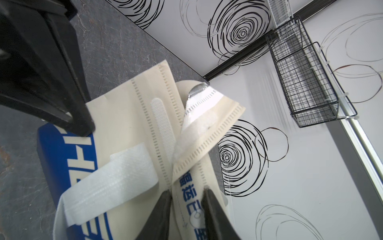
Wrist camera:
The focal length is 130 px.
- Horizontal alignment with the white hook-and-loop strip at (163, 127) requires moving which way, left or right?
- Left, that's it.
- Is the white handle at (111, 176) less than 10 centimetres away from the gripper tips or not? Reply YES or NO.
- YES
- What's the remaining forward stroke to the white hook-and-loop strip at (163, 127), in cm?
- 1.7 centimetres along the approach axis.
